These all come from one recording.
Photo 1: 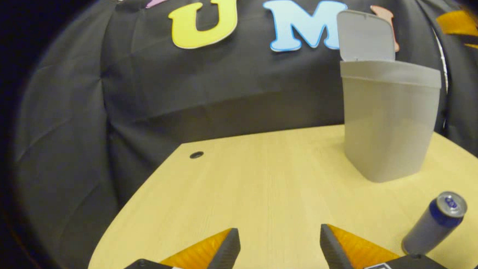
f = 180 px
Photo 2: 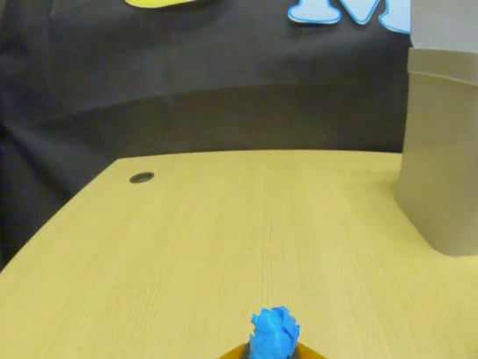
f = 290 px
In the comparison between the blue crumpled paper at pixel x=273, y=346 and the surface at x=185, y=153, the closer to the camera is the blue crumpled paper at pixel x=273, y=346.
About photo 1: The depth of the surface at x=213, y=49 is 71.6 cm.
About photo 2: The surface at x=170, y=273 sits 32.2 cm from the camera.
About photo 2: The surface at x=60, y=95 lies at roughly 73.6 cm from the camera.
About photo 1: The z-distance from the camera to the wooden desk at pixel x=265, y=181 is 41.5 cm.
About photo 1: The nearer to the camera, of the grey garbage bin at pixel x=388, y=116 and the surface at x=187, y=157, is the grey garbage bin at pixel x=388, y=116.
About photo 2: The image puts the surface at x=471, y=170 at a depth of 26.5 cm.
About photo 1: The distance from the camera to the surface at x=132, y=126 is 89.9 cm.
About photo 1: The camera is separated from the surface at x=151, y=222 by 32.9 cm.
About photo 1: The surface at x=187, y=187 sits 46.0 cm from the camera.
